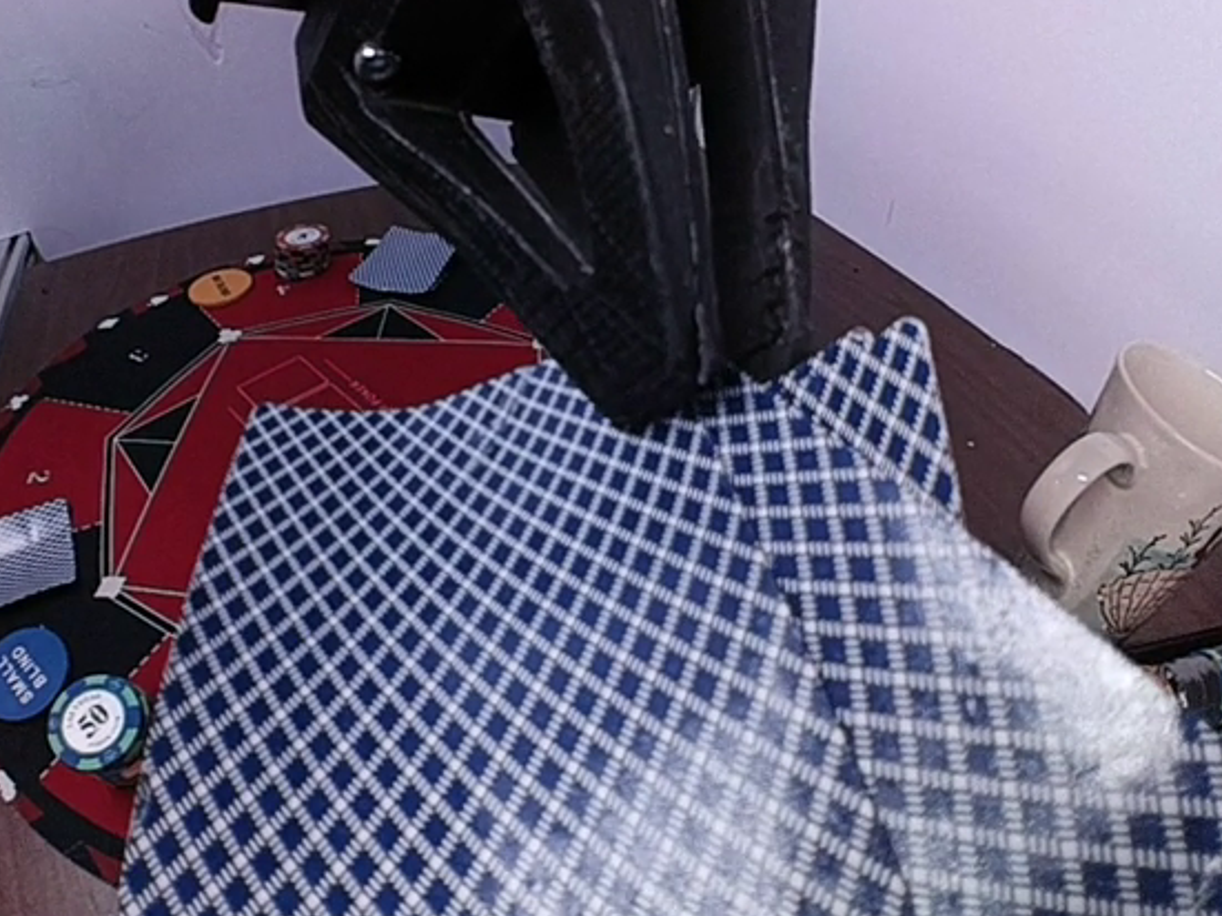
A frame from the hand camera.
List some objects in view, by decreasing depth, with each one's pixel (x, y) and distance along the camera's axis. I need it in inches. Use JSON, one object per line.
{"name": "poker chip", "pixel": [302, 253], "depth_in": 19.6}
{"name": "orange round button", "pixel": [225, 287], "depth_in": 19.4}
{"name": "poker chip", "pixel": [98, 724], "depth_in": 8.6}

